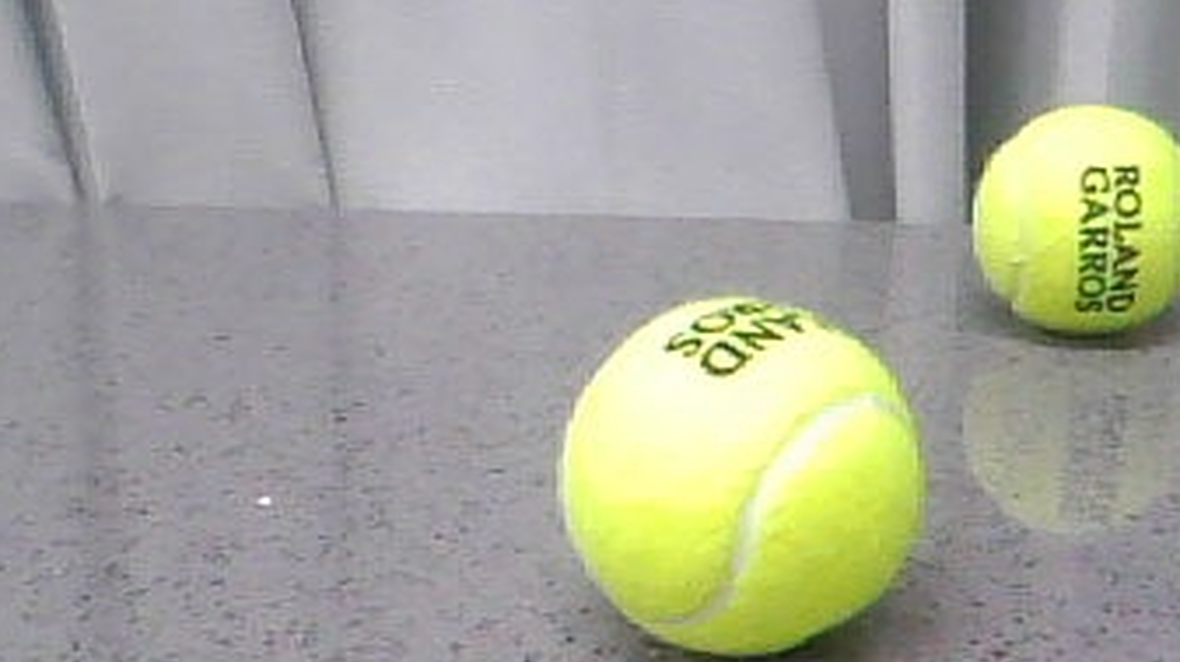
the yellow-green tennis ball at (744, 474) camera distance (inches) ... 11.8
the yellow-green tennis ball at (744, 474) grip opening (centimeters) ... 6.8
